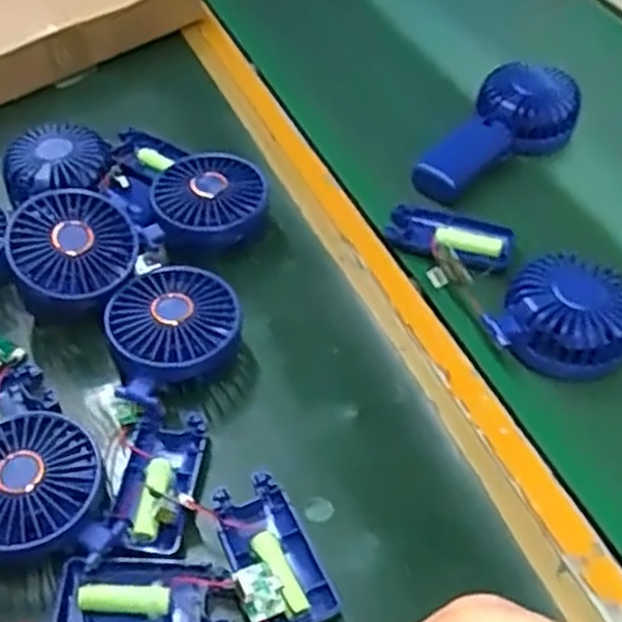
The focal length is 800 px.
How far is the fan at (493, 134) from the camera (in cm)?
68.2
